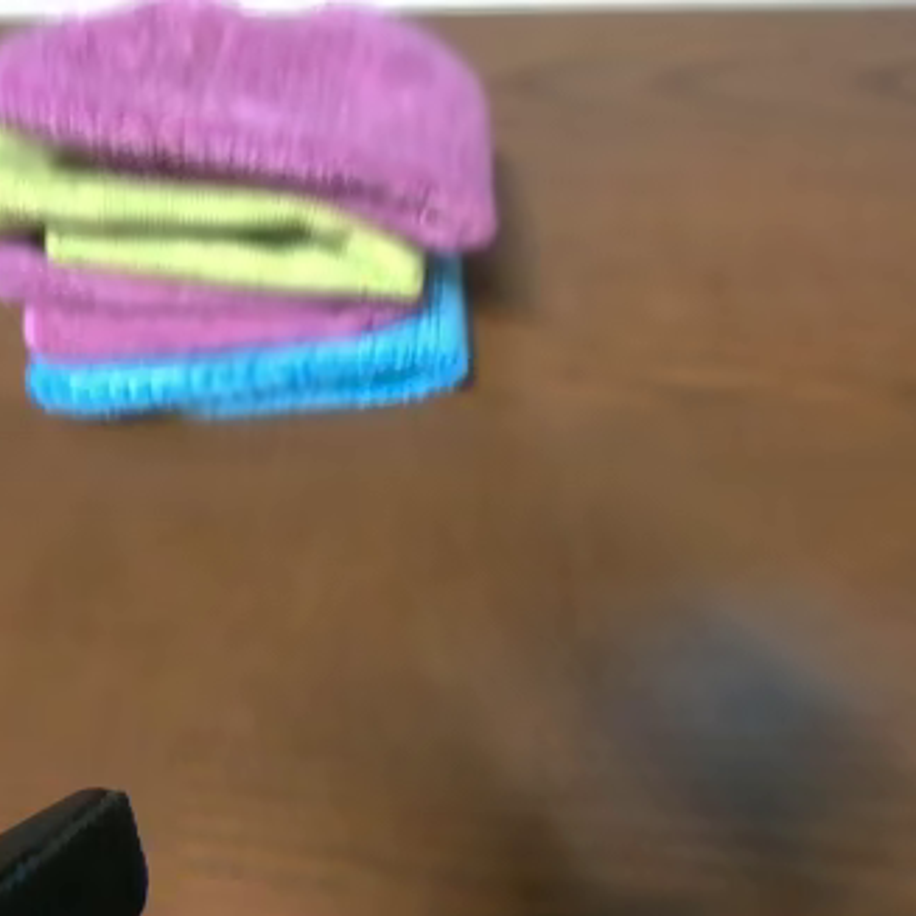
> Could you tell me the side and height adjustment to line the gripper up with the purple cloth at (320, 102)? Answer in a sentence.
The planar move that aligns the end effector with the purple cloth at (320, 102) is 76 mm left and 60 mm up.
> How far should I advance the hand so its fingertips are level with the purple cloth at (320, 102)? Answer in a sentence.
In the pointing direction, the distance still to close between the jaws and the purple cloth at (320, 102) is 271 mm.
